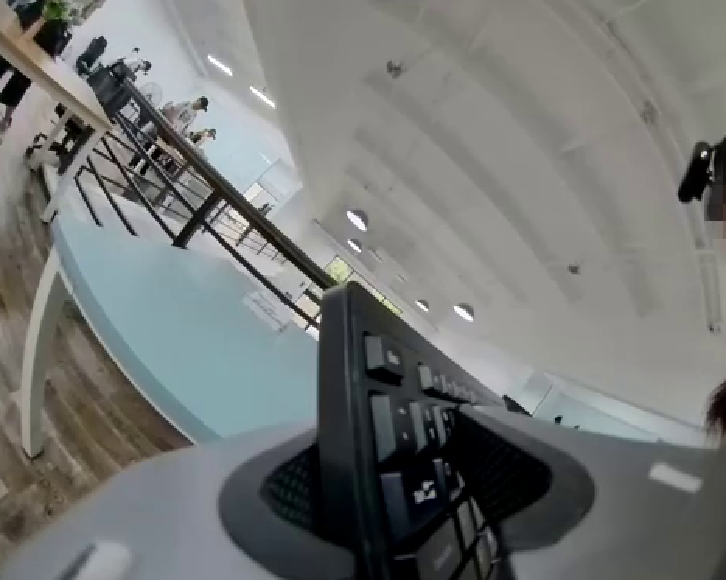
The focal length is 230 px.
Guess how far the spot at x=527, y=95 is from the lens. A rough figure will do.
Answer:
Maybe 158 centimeters.
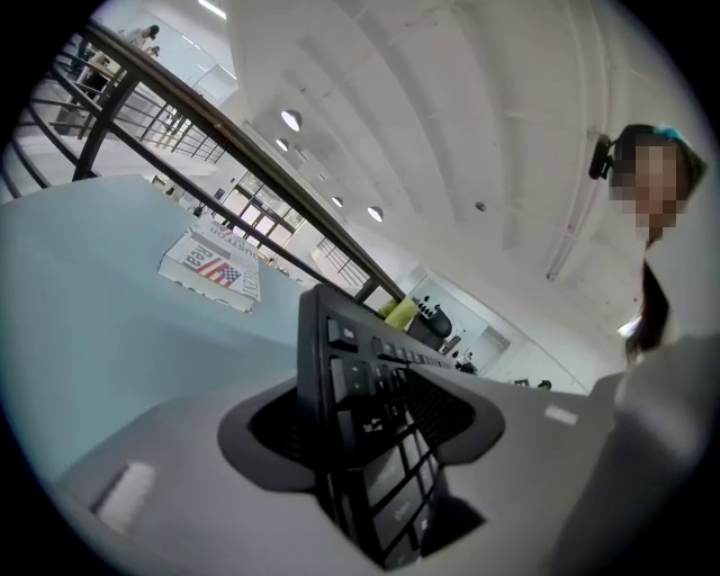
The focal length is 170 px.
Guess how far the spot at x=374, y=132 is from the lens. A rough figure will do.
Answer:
Maybe 300 centimeters.
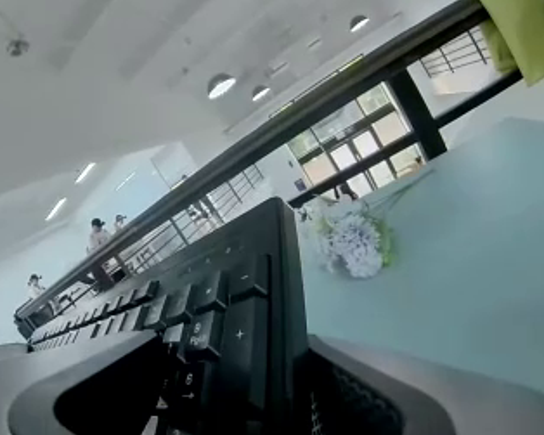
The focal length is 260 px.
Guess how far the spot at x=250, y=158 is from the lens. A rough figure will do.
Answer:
Maybe 73 centimeters.
